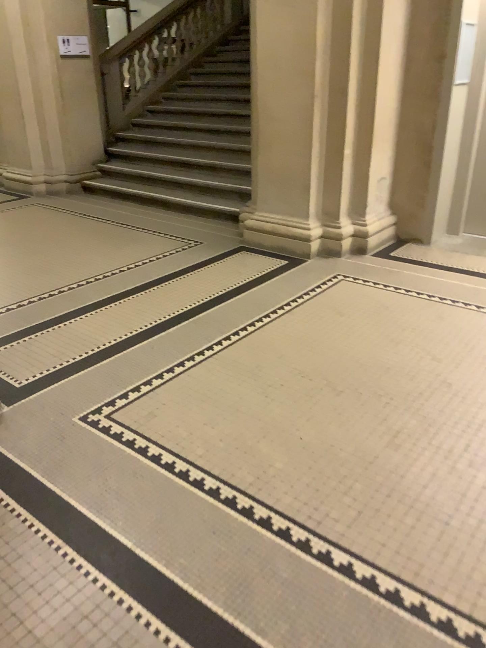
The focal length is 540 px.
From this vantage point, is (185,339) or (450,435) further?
(185,339)

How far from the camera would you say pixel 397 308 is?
11.7ft

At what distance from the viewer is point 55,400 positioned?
8.57 ft

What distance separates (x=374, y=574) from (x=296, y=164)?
3.37 meters

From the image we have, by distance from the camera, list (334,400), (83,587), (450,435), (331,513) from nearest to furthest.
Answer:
(83,587) < (331,513) < (450,435) < (334,400)

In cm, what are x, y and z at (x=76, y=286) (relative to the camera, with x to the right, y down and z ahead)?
(-123, -23, 399)

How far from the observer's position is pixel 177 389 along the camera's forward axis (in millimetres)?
2693

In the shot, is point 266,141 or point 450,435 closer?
point 450,435

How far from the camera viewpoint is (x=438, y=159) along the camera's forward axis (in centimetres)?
455

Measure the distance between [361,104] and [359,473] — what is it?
313 centimetres

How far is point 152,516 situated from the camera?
193cm

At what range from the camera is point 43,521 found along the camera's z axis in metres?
1.91

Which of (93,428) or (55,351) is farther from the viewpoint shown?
(55,351)

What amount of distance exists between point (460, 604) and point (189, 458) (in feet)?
3.61

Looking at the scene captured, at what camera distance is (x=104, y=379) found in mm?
2783

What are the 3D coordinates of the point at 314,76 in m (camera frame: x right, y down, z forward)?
(0.54, -1.80, 4.02)

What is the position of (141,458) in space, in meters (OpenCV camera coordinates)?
(-0.41, 0.58, 2.23)

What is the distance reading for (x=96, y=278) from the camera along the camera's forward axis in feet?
13.6

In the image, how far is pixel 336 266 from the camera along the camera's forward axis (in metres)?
4.30

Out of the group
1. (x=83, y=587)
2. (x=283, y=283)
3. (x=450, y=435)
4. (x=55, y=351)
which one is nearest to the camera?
(x=83, y=587)

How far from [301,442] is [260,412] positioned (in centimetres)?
28

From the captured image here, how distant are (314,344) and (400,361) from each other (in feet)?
1.59

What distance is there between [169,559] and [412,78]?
160 inches
